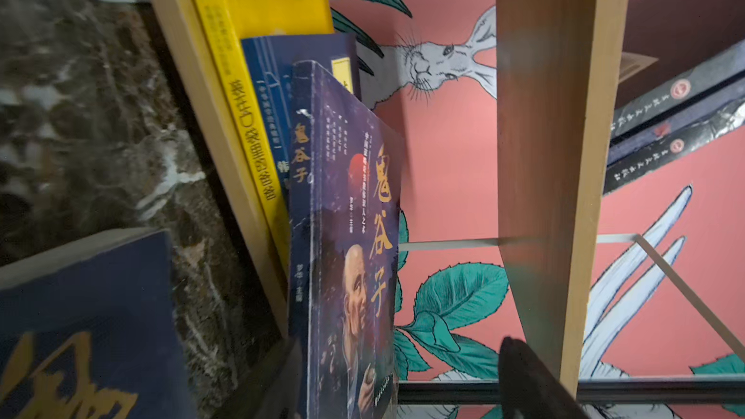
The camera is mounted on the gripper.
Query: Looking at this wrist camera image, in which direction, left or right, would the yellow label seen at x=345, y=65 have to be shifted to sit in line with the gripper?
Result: Right
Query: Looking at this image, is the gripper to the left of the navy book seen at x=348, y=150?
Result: No
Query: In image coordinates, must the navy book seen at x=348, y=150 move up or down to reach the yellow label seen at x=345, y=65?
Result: Up
